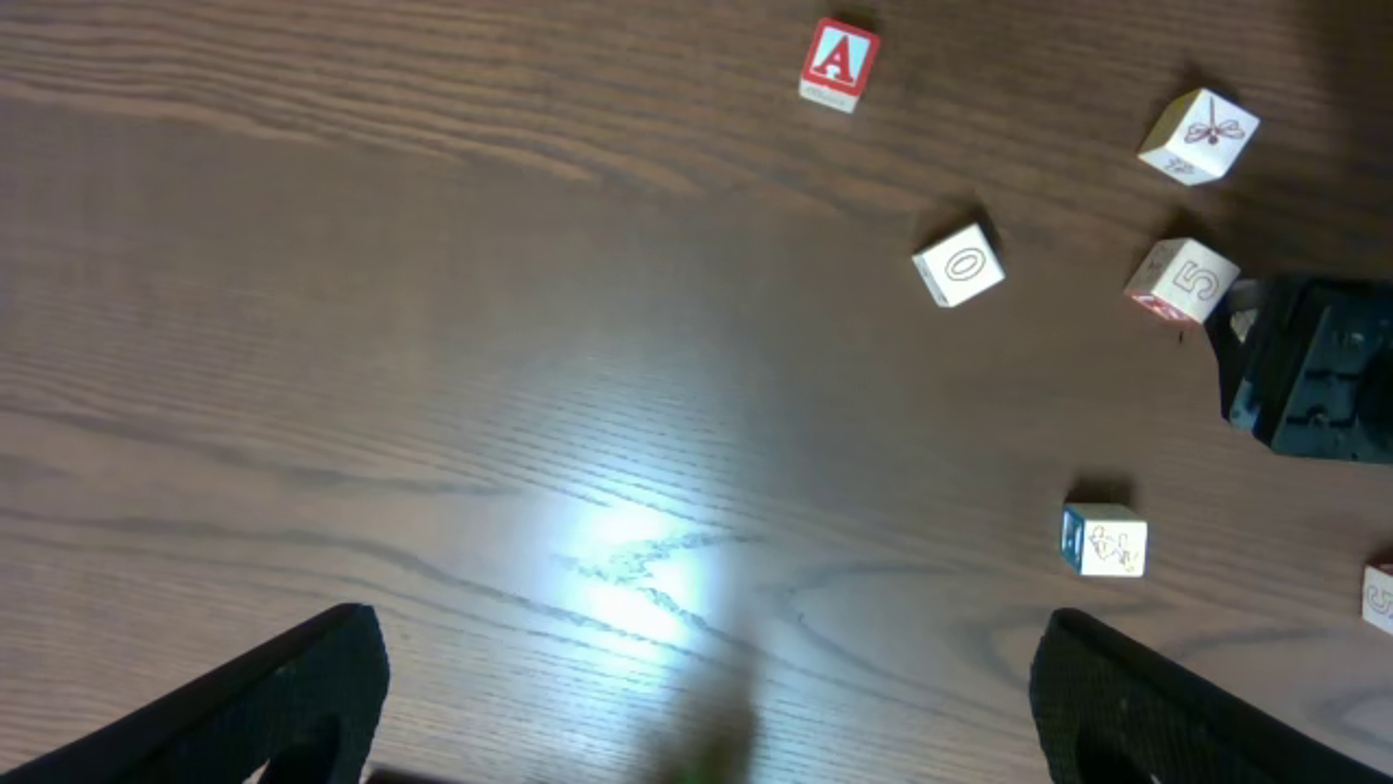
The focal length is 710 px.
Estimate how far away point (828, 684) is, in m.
0.413
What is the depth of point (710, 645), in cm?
41.7
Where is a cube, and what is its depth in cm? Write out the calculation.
Position in the image: (1104, 530)
Endpoints: (1104, 504), (1104, 576)
Apparent size = 576 - 504 = 72 px
Actual size ≈ 3.7 cm
Depth = focal length × actual size / apparent size = 710 × 3.7 / 72 = 36.5 cm
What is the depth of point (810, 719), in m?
0.418
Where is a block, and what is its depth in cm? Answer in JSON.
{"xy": [1202, 131], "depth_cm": 32.3}
